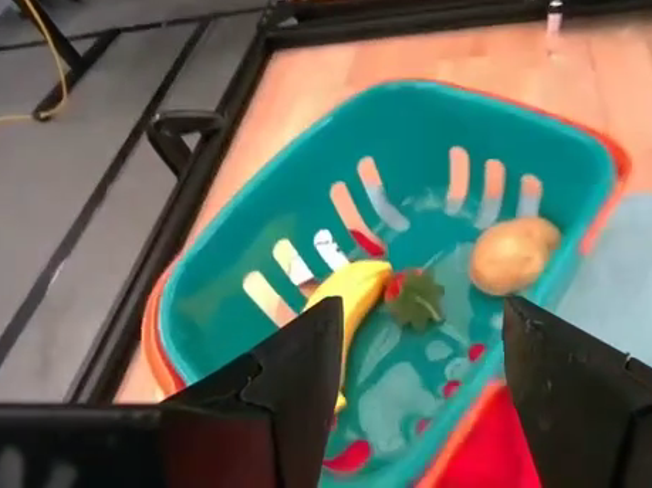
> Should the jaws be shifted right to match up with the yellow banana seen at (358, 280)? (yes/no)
no
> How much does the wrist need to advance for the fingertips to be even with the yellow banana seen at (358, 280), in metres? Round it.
Looks like 0.16 metres.
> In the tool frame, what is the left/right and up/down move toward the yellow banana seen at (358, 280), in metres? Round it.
The gripper should go 0.03 metres left and 0.07 metres down.
